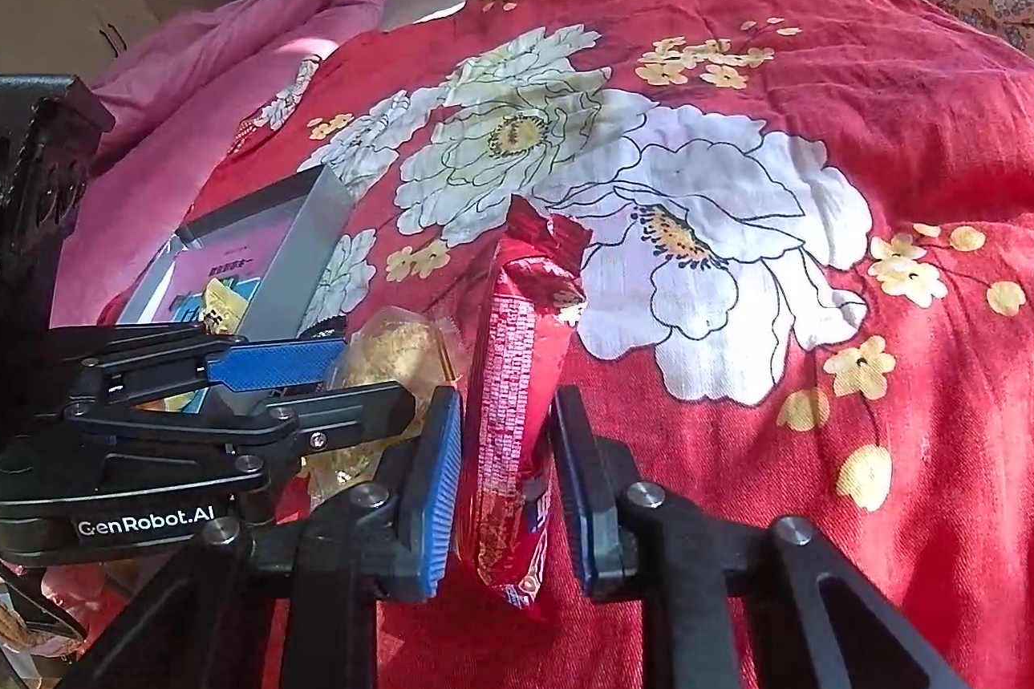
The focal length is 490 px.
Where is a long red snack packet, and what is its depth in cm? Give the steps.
Position in the image: (535, 296)
Edge pixels: (468, 394), (549, 407)
Size in pixels = sqrt((549 - 468)^2 + (407 - 394)^2) = 82 px
Physical size ≈ 1.8 cm
Distance from the camera = focal length * physical size / size in pixels = 490 * 1.8 / 82 = 10.8 cm
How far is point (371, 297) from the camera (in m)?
0.241
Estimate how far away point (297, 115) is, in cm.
55.0
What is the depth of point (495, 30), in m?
0.489
